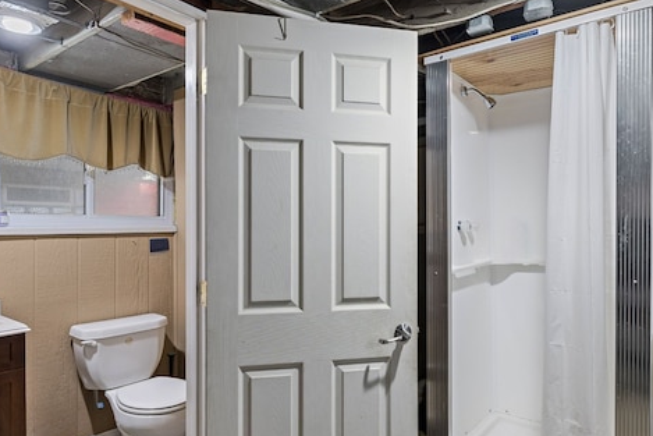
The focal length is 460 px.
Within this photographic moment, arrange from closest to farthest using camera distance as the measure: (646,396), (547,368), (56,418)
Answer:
1. (646,396)
2. (547,368)
3. (56,418)

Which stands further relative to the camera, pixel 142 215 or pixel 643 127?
pixel 142 215

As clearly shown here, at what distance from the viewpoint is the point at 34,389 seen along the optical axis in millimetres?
2572

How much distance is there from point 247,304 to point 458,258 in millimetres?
1025

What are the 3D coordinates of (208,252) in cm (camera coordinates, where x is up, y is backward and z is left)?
(-12, -163, 41)

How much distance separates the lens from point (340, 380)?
1719 mm

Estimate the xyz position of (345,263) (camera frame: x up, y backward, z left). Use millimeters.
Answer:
(-174, -1720, -75)

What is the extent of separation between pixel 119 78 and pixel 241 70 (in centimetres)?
154

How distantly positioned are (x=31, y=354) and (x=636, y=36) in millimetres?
3168

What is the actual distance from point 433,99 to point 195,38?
1007mm

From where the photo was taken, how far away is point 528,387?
248 cm

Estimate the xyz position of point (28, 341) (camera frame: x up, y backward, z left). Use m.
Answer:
(-0.67, -2.54, 1.60)

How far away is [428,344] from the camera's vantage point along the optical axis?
1995mm

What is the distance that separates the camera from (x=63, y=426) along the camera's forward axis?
2.68 metres

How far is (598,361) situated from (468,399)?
0.73 metres

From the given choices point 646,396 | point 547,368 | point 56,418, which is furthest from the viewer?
point 56,418

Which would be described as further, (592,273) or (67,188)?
(67,188)

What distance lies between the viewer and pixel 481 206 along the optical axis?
244 cm

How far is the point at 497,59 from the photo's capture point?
2.01 m

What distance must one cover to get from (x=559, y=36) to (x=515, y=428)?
1929mm

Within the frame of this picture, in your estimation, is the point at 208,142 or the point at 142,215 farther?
the point at 142,215

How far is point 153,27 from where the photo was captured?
1.89m

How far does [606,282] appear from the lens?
1643 mm
